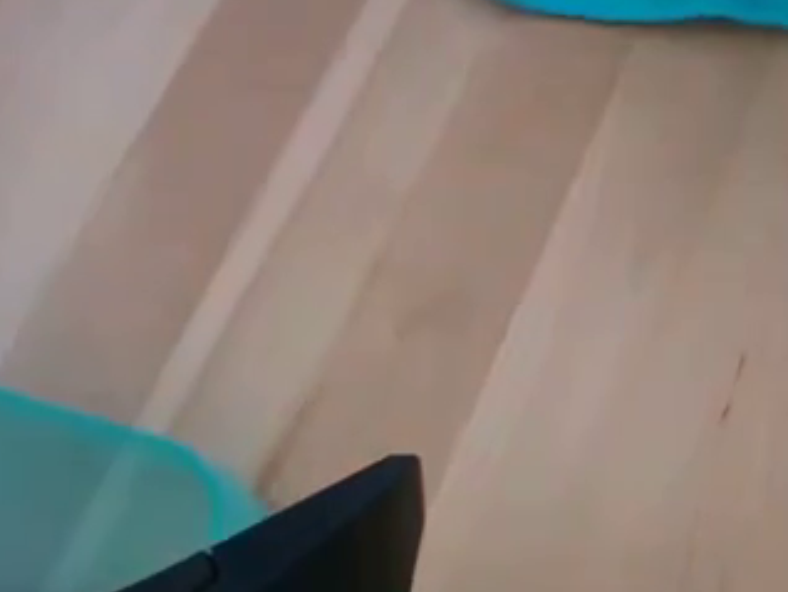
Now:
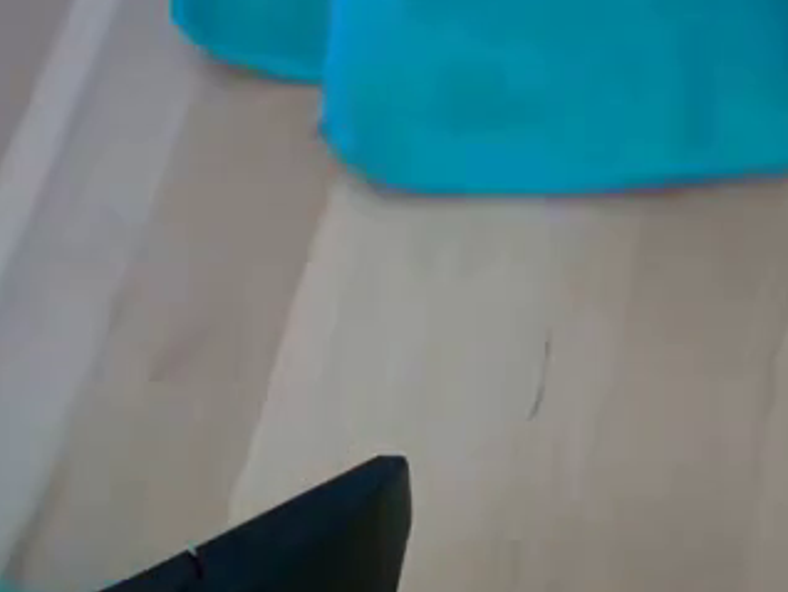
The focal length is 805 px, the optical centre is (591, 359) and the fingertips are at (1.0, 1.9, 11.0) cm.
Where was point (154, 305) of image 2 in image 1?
[409, 270]
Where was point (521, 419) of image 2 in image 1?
[714, 416]
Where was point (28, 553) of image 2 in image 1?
[283, 461]
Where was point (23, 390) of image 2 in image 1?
[292, 321]
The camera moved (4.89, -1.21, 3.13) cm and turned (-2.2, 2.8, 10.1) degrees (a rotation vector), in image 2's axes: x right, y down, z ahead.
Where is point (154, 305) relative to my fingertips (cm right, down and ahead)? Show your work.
Same point in image 1: (409, 270)
Lens distortion: small
Corrected for the turn = (409, 270) rotated by (2.2, -2.8, -10.1) degrees = (351, 275)
Parallax in x = 351 − 154 = 197 px
Pixels from centre = 351 − 591 = -240 px
Depth = (focal length × move right − pixels from centre × move ahead) ÷ parallax = (805 × 4.89 − (-240) × 3.13) ÷ 197 = (3936.45 − (-751.2)) ÷ 197 = 4687.65 ÷ 197 = 23.8 cm
Right of the camera = (x − centre x) × depth ÷ focal length = (154 − 591) × 23.8 ÷ 805 = -12.9 cm
Down from the camera = (y − centre y) × depth ÷ focal length = (305 − 359) × 23.8 ÷ 805 = -1.6 cm
From the fingertips = (right, down, depth) − fingertips = (-12.9, -1.6, 23.8) − (1.0, 1.9, 11.0) = (-13.9, -3.5, 12.8) cm
Is that point where the fingertips would close? no
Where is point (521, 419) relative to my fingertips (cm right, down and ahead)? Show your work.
Same point in image 1: (714, 416)
Lens distortion: small
Corrected for the turn = (714, 416) rotated by (2.2, -2.8, -10.1) degrees = (679, 366)
Parallax in x = 679 − 521 = 158 px
Pixels from centre = 679 − 591 = 88 px
Depth = (focal length × move right − pixels from centre × move ahead) ÷ parallax = (805 × 4.89 − 88 × 3.13) ÷ 158 = (3936.45 − 275.44) ÷ 158 = 3661.01 ÷ 158 = 23.2 cm
Right of the camera = (x − centre x) × depth ÷ focal length = (521 − 591) × 23.2 ÷ 805 = -2.0 cm
Down from the camera = (y − centre y) × depth ÷ focal length = (419 − 359) × 23.2 ÷ 805 = 1.7 cm
From the fingertips = (right, down, depth) − fingertips = (-2.0, 1.7, 23.2) − (1.0, 1.9, 11.0) = (-3.0, -0.2, 12.2) cm
Is that point where the fingertips would close? no
